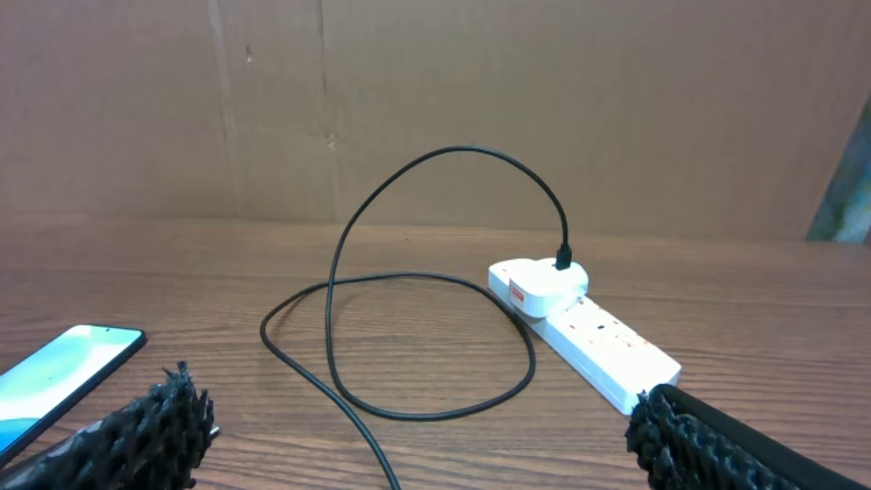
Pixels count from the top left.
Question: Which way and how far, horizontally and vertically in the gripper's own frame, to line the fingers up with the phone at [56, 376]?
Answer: 296 mm to the left, 167 mm down

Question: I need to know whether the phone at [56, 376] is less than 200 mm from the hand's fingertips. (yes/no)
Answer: No

